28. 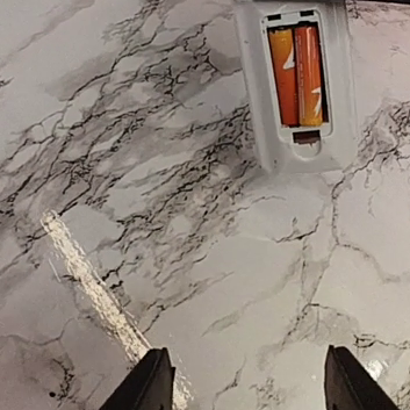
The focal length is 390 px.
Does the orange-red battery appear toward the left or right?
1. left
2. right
2
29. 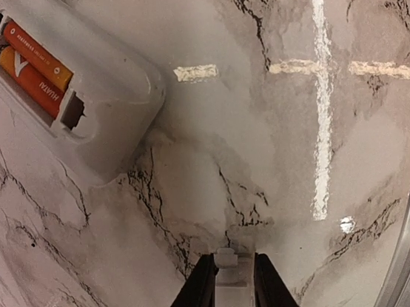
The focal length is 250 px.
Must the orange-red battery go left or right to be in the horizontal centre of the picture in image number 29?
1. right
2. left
1
